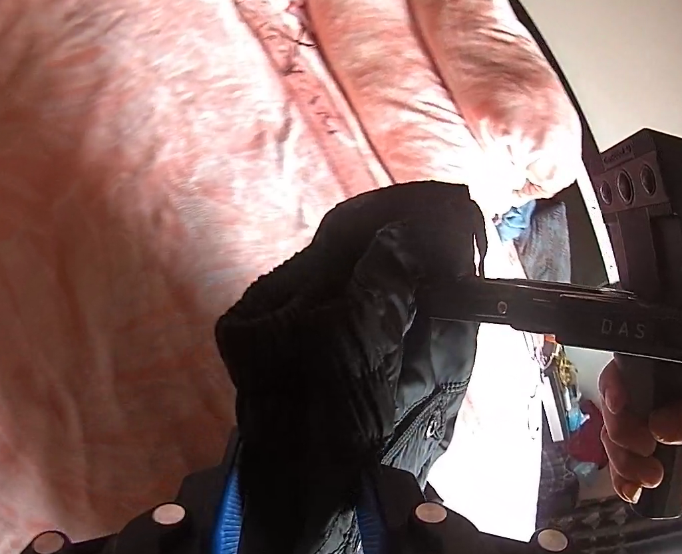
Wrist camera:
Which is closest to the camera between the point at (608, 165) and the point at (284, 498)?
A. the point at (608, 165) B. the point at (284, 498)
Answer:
B
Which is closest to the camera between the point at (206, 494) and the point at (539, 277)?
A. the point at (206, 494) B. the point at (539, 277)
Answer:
A
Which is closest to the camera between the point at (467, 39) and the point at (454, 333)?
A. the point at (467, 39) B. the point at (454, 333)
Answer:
B
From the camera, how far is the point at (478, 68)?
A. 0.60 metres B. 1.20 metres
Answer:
A
